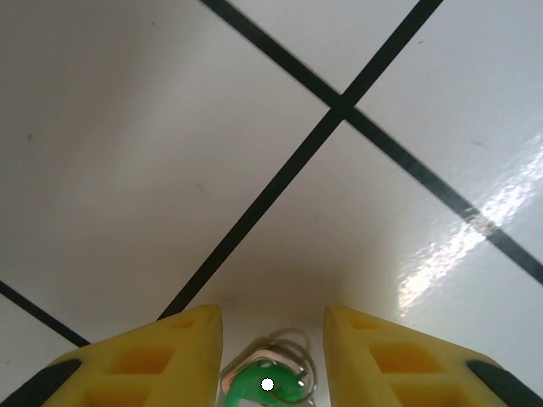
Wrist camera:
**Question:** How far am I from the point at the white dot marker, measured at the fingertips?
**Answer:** around 0.022 metres

